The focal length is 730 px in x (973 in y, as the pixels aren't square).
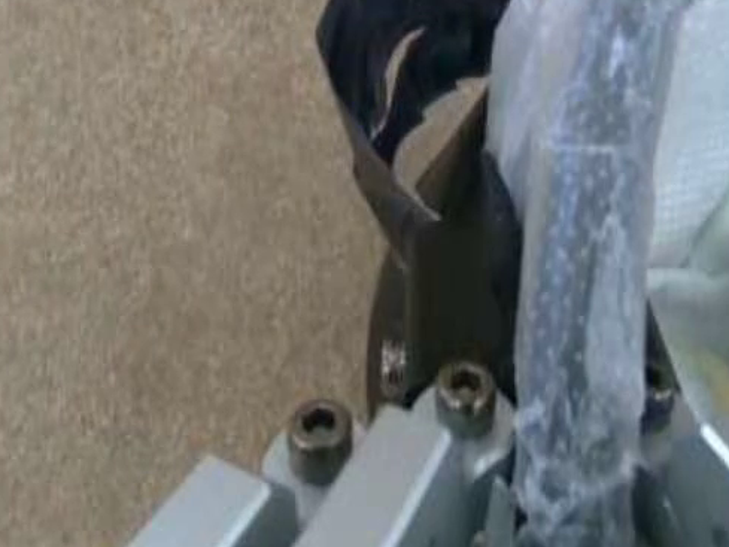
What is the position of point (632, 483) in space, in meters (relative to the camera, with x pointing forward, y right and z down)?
(0.100, 0.037, 0.022)

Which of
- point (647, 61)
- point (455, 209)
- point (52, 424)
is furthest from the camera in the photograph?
point (52, 424)

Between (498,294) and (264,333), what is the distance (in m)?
0.29

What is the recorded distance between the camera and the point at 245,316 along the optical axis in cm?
40.1

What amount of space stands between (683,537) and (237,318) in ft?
1.07

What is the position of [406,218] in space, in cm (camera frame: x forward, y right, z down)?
(13.9, 0.8, -0.8)

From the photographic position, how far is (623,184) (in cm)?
10.3

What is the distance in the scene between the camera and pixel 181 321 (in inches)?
15.75

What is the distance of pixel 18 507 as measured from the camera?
1.237ft

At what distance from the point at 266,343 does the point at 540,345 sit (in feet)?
1.00

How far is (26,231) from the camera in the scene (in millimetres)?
408

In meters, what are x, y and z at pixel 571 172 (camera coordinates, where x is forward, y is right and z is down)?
(0.105, 0.031, -0.011)

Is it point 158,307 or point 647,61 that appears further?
point 158,307

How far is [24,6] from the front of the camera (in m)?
0.44

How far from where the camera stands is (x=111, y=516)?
0.38 metres

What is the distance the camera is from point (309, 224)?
414mm

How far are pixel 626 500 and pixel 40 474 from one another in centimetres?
34.7

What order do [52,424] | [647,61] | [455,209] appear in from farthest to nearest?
[52,424], [455,209], [647,61]

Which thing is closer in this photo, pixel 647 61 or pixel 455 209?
pixel 647 61

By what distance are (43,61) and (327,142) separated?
16.6cm

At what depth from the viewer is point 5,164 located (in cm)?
41.6

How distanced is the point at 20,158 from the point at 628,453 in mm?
396

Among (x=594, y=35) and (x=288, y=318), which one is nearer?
(x=594, y=35)
